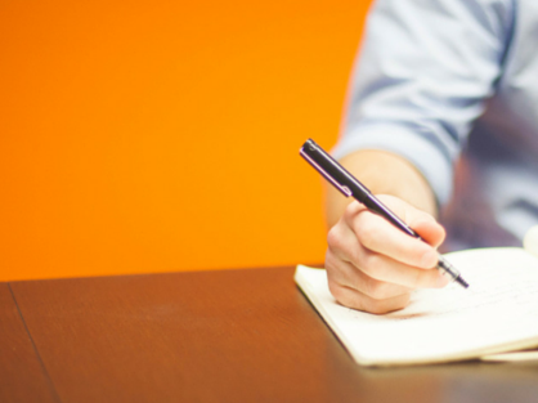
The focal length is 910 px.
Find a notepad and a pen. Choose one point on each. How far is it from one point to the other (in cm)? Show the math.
Notepad: at (511, 310), depth ≈ 60.1 cm
Pen: at (364, 196), depth ≈ 60.9 cm
Gap across the image ≈ 12.3 cm
Depth gap = 60.9 − 60.1 = 0.8 cm
Distance = √(gap across the image² + depth gap²) = √(12.3² + 0.8²) = 12.3 cm
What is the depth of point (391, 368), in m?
0.537
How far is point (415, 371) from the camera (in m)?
0.534
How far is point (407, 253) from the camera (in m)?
0.574
